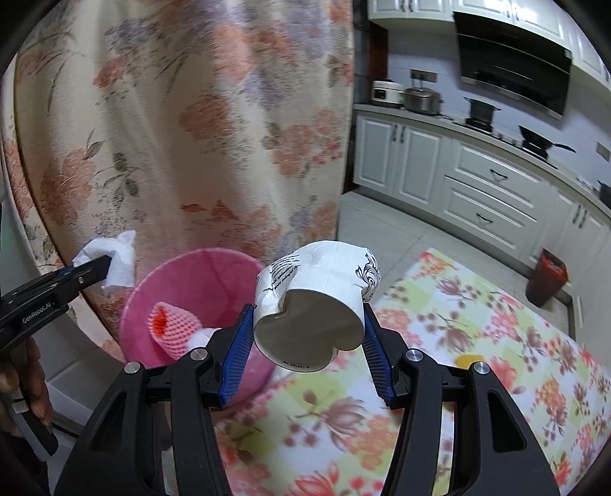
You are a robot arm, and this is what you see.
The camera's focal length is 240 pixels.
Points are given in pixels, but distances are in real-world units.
* **distance pixel column 364, row 443 to pixel column 194, row 94:** 49 centimeters.
* **distance pixel column 256, row 103 to pixel column 264, row 346:** 36 centimeters.
* **distance pixel column 375, row 134 to pixel column 318, row 98:** 139 centimeters.
* **pixel column 264, row 346 depth:** 10 centimeters.
* **pixel column 375, row 134 vs pixel column 318, row 98 closest:** Pixel column 318, row 98.
